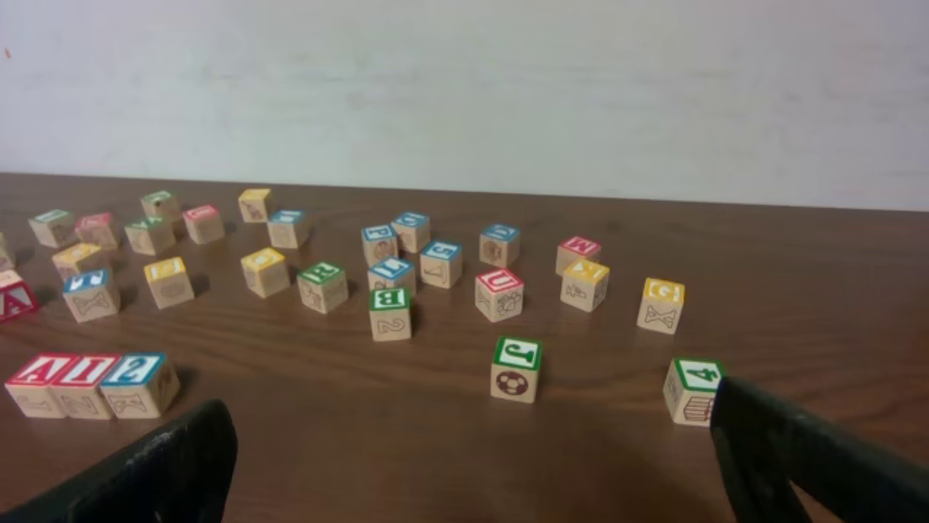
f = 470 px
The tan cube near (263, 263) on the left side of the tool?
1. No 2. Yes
2. Yes
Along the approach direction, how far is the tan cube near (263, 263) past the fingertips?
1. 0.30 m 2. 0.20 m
1. 0.30 m
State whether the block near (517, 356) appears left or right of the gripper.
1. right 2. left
1. right
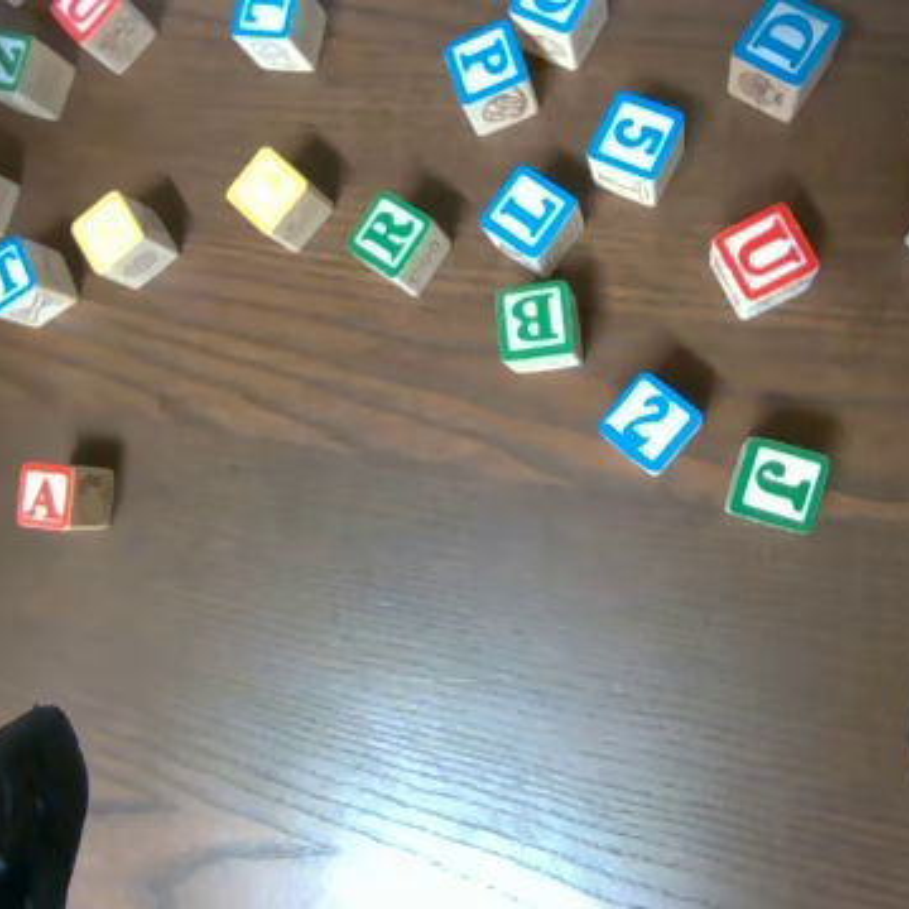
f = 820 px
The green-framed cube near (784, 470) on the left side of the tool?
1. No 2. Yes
1. No
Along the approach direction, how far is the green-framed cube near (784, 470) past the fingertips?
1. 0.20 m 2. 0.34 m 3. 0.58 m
1. 0.20 m
